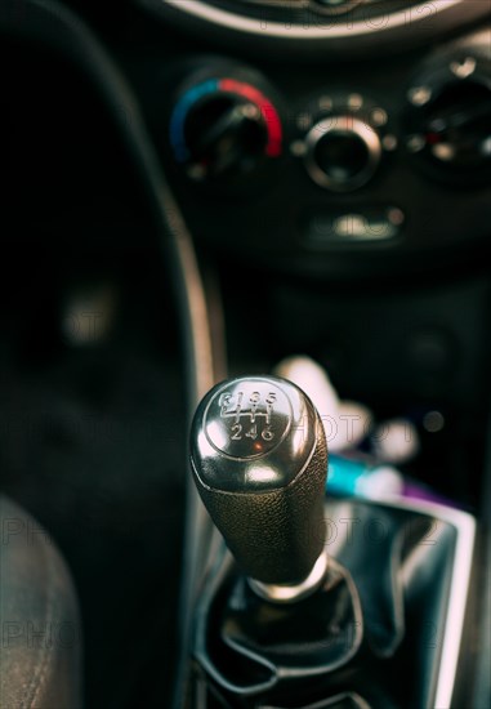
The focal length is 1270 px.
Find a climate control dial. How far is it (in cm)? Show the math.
Position in the image: (224, 130)
Endpoints: (170, 134), (281, 125)
Apparent size = sqrt((281 - 170)^2 + (134 - 125)^2) = 111 px
Actual size ≈ 6.1 cm
Depth = focal length * actual size / apparent size = 1270 * 6.1 / 111 = 69.8 cm
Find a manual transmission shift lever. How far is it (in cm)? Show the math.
Position in the image: (266, 480)
Endpoints: (242, 379), (291, 598)
Apparent size = sqrt((291 - 242)^2 + (598 - 379)^2) = 224 px
Actual size ≈ 9.1 cm
Depth = focal length * actual size / apparent size = 1270 * 9.1 / 224 = 51.6 cm
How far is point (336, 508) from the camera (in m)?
0.651
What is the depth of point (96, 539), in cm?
93.0
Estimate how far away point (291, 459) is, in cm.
50.6
